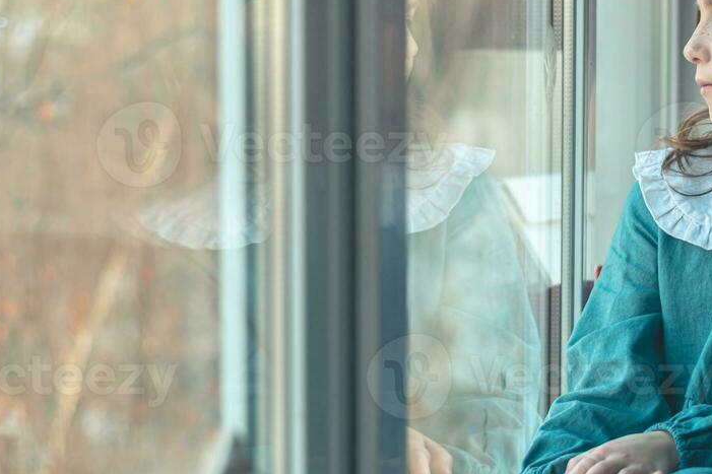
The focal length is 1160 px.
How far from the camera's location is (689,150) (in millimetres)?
1442

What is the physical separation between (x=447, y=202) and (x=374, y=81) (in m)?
0.37

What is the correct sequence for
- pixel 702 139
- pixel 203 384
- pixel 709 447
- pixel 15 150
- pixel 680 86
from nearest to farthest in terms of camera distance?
pixel 15 150
pixel 203 384
pixel 709 447
pixel 702 139
pixel 680 86

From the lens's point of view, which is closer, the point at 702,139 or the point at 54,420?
the point at 54,420

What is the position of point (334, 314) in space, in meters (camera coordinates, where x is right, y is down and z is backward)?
(-0.02, 0.07, -1.05)

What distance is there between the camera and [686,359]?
53.4 inches

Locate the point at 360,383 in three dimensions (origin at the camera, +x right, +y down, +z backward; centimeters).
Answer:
(0, 13, -106)

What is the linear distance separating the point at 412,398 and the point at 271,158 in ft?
1.30

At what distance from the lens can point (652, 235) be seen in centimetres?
139

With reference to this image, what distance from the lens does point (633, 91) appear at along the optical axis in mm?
2074

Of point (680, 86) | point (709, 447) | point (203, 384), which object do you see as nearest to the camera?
point (203, 384)

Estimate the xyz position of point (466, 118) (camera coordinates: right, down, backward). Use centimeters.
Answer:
(14, -15, -145)

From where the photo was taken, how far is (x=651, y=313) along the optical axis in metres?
1.38

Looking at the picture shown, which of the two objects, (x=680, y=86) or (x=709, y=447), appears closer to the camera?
(x=709, y=447)

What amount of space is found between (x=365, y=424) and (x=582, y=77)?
91cm

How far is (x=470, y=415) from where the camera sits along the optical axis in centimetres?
153

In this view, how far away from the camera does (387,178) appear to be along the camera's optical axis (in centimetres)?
108

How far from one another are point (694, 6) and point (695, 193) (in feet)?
2.87

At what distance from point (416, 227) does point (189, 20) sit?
0.40 m

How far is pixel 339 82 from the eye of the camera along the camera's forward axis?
1028 millimetres

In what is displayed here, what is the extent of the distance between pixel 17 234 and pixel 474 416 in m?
0.85

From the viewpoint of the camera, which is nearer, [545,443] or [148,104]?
[148,104]

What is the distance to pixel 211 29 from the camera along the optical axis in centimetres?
98
